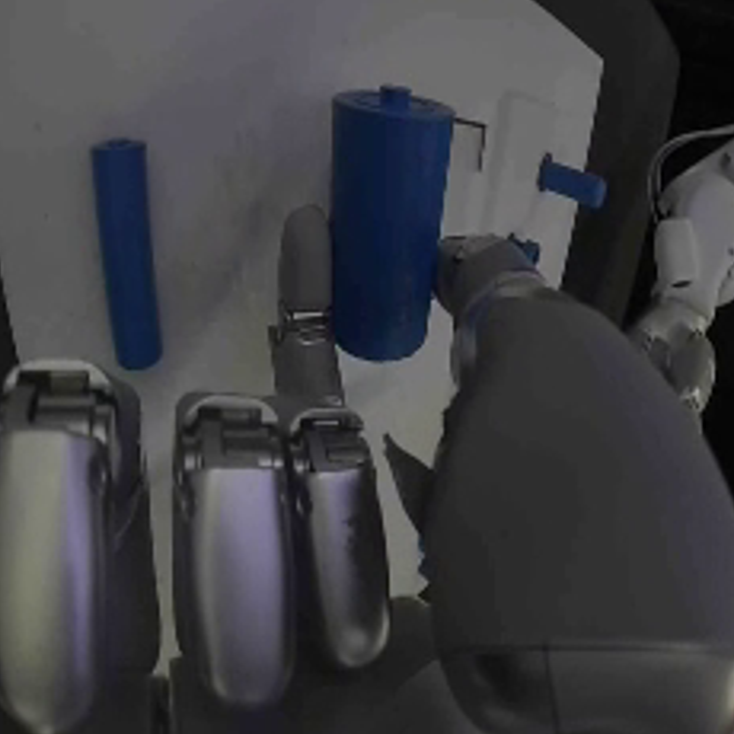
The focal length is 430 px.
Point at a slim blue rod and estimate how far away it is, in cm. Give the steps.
Position in the image: (126, 250)
Edge pixels: (117, 142), (136, 368)
Size in pixels = √((136 - 117)² + (368 - 142)²) = 227 px
Actual size ≈ 5.0 cm
Distance = focal length × actual size / size in pixels = 430 × 5.0 / 227 = 9.5 cm
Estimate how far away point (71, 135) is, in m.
0.090
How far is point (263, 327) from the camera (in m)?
0.156
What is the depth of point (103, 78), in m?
0.091
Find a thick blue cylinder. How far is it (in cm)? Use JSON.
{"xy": [387, 221], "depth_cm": 11.4}
